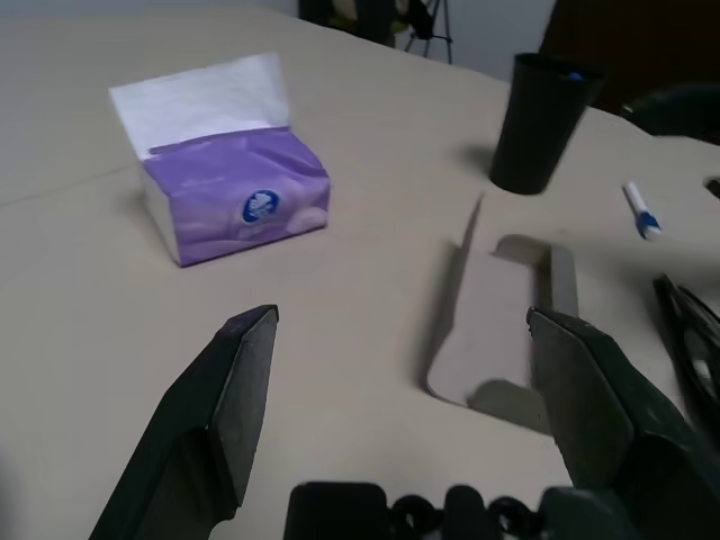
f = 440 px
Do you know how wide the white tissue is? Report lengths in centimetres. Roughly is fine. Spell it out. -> four centimetres
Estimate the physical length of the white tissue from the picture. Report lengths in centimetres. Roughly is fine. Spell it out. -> eleven centimetres
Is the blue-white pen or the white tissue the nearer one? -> the white tissue
